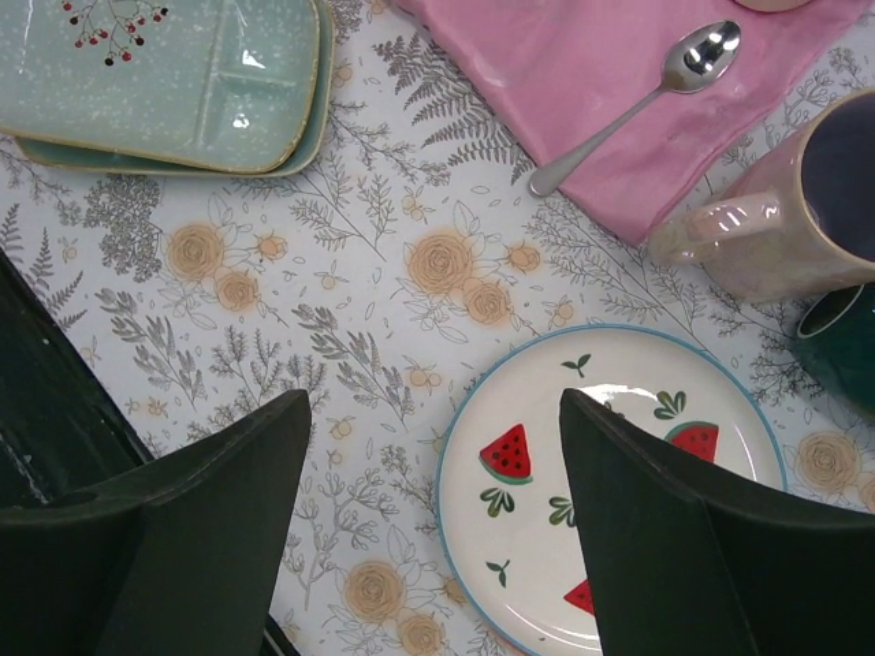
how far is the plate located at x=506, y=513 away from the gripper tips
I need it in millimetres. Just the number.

209

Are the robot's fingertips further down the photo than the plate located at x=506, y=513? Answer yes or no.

no

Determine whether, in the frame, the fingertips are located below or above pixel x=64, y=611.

above

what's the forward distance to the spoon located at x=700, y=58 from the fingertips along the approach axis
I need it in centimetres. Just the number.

27.7

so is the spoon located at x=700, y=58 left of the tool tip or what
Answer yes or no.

no

